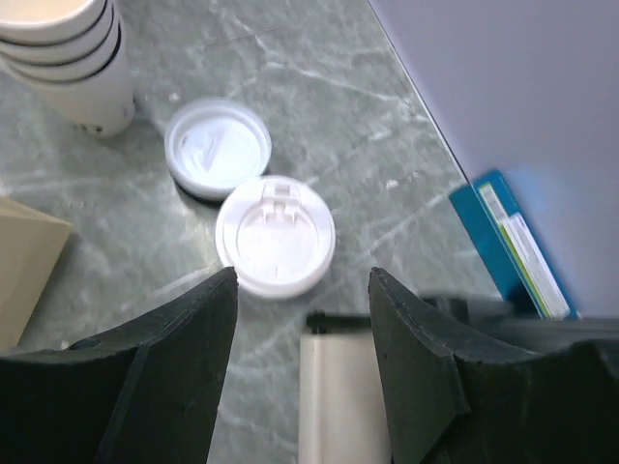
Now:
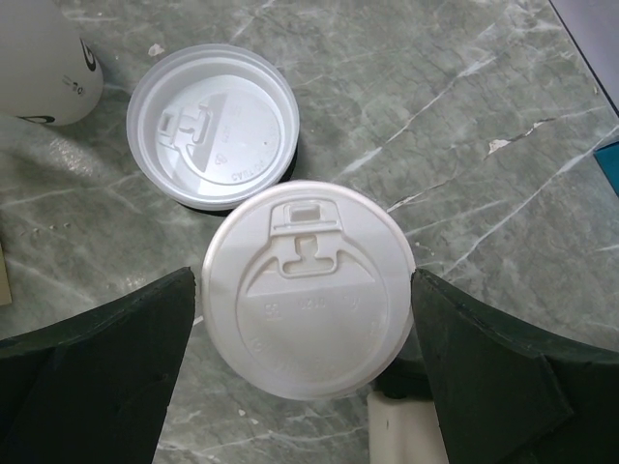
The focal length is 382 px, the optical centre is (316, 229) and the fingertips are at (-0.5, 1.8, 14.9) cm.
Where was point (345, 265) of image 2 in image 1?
[299, 221]
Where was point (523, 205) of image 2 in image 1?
[406, 222]
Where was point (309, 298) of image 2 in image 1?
[277, 234]
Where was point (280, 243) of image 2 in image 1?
[266, 202]
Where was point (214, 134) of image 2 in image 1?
[216, 151]
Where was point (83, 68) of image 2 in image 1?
[131, 100]
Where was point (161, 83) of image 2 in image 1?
[185, 117]
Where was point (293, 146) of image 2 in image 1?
[266, 163]
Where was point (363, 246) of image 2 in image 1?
[309, 212]
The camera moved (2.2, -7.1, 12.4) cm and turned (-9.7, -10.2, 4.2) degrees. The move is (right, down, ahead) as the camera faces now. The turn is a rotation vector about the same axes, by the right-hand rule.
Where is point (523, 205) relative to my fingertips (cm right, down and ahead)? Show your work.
In image 1: (406, 222)
Lens distortion: small
Corrected for the turn = (406, 222) rotated by (9.7, 10.2, -4.2) degrees = (481, 144)
Shift in y = 144 - 205 = -61 px
Pixels from centre = 144 - 229 = -85 px
Depth = (focal length * move down - pixels from centre * move ahead) / shift = (382 * (-7.1) - (-85) * 12.4) / (-61) = (-2712.2 - (-1054)) / (-61) = -1658.2 / (-61) = 27.2 cm
Right of the camera ~ 14.9 cm
Down from the camera ~ -1.8 cm
Offset = (right, down, depth) - fingertips = (14.9, -1.8, 27.2) - (-0.5, 1.8, 14.9) = (15.4, -3.6, 12.3) cm
Between the fingers? no
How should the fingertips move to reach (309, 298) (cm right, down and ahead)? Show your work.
In image 1: (277, 234)
Lens distortion: small
Corrected for the turn = (277, 234) rotated by (9.7, 10.2, -4.2) degrees = (343, 169)
Shift in y = 169 - 298 = -129 px
Pixels from centre = 169 - 229 = -60 px
Depth = (focal length * move down - pixels from centre * move ahead) / shift = (382 * (-7.1) - (-60) * 12.4) / (-129) = (-2712.2 - (-744)) / (-129) = -1968.2 / (-129) = 15.3 cm
Right of the camera = (x - centre x) * depth / focal length = (309 - 316) * 15.3 / 382 = -0.3 cm
Down from the camera = (y - centre y) * depth / focal length = (298 - 229) * 15.3 / 382 = 2.8 cm
Offset = (right, down, depth) - fingertips = (-0.3, 2.8, 15.3) - (-0.5, 1.8, 14.9) = (0.2, 1.0, 0.4) cm
Between the fingers? yes
